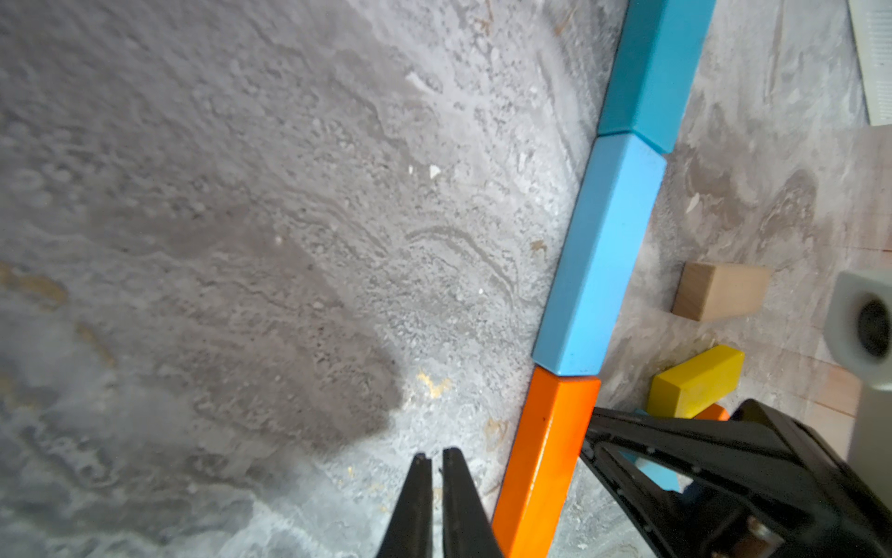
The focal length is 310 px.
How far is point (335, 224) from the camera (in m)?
0.081
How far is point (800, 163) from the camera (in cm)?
22.4
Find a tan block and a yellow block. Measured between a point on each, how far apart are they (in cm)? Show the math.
Tan block: pixel (720, 289), depth: about 17.3 cm
Yellow block: pixel (701, 380), depth: about 19.2 cm
Difference across the image: about 5.3 cm
Depth difference = 19.2 - 17.3 = 1.9 cm
Total distance = sqrt(difference across the image^2 + depth difference^2) = sqrt(5.3^2 + 1.9^2) = 5.6 cm
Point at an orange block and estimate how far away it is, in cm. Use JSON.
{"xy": [559, 405], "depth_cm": 12.6}
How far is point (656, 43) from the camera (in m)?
0.102
